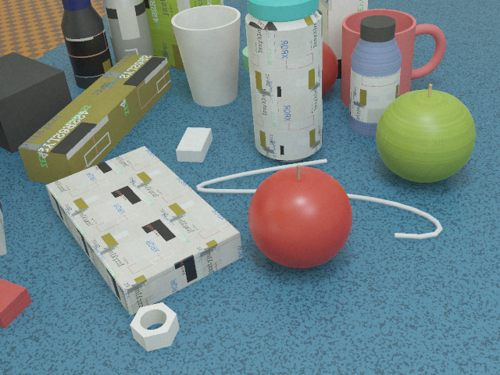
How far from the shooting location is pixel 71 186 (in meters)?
0.484

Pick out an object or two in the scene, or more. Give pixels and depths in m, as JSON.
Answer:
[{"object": "box", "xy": [143, 227], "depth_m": 0.435}, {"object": "bottle", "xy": [85, 41], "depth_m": 0.652}]

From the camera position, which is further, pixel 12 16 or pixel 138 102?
pixel 12 16

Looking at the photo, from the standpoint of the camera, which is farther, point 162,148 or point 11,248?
point 162,148

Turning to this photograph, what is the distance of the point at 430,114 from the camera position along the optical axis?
0.452 meters

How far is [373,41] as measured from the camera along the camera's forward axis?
20.10 inches

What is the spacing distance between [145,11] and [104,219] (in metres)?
0.313

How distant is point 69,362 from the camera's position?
373 millimetres

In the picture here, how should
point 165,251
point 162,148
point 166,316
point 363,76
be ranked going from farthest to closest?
point 162,148, point 363,76, point 165,251, point 166,316

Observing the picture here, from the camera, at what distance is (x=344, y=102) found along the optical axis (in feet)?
2.003

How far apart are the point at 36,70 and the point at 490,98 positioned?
0.457 m

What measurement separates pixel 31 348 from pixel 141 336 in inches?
3.00

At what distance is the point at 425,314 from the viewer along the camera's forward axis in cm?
38.2

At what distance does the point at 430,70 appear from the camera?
1.996ft

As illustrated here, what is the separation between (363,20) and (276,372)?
314mm

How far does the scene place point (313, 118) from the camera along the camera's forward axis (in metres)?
0.511

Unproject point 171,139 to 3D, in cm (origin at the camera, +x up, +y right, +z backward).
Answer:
(4.7, -7.7, -58.2)

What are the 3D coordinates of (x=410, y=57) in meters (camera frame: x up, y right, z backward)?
(0.125, 0.154, -0.573)
